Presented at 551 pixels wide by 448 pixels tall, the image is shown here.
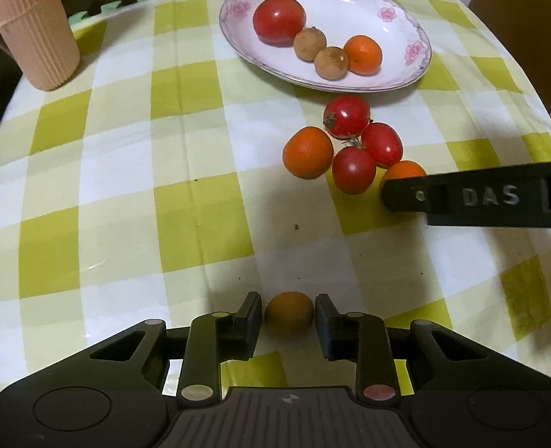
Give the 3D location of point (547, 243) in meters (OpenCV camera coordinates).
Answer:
(0.239, 0.016, 0.193)

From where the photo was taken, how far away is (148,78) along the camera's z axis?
0.219 metres

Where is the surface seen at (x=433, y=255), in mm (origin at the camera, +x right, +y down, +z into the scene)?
(105, 21, 186)

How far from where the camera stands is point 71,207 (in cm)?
17.6

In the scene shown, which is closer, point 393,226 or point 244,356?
point 244,356

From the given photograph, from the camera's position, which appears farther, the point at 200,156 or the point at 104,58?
the point at 104,58

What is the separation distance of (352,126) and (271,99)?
0.067 meters

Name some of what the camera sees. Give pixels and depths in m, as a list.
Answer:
- bench (126,199): 0.182 m
- small brownish fruit (289,312): 0.146 m

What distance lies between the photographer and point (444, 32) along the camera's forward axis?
0.269 meters

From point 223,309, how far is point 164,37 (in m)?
0.244

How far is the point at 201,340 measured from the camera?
0.281 ft

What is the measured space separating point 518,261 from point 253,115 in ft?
0.772

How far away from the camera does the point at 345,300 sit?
0.172 meters

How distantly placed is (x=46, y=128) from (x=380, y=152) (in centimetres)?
26.0

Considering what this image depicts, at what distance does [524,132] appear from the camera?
0.753 ft

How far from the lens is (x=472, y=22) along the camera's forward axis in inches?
11.19

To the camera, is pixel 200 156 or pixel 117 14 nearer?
pixel 200 156

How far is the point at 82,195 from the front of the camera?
7.07 inches
